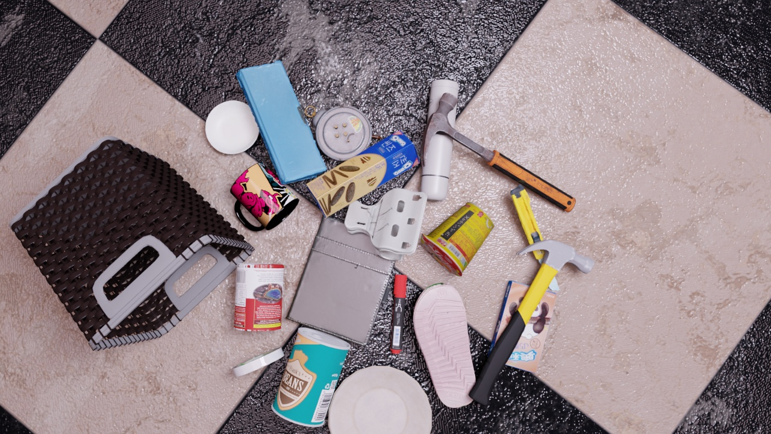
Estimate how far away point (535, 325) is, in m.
1.002
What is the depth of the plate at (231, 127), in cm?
106.6
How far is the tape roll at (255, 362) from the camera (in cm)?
100.0
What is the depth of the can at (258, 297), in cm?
101.1
